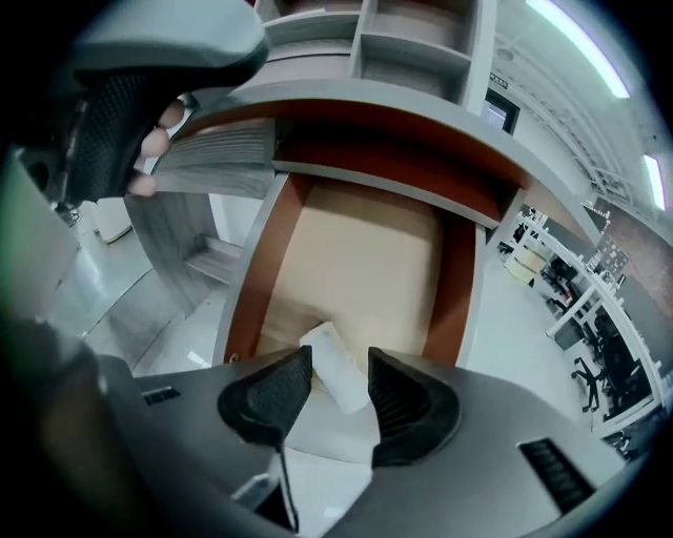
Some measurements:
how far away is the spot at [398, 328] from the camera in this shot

Approx. 15.6 cm.

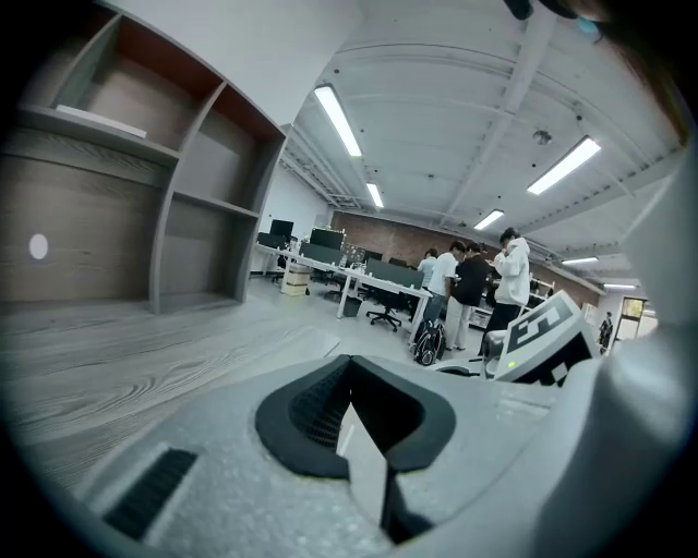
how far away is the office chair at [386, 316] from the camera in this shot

Approx. 283.5 cm.

